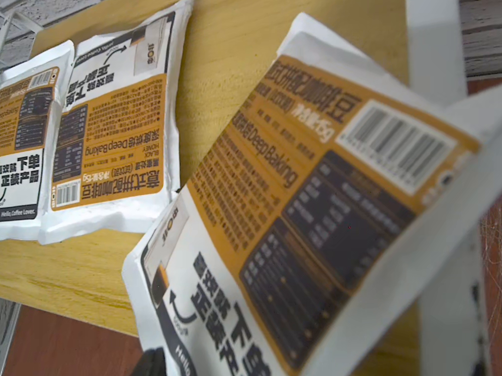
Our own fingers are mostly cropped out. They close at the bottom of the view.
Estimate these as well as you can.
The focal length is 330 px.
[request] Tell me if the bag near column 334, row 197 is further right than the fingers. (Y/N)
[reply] Y
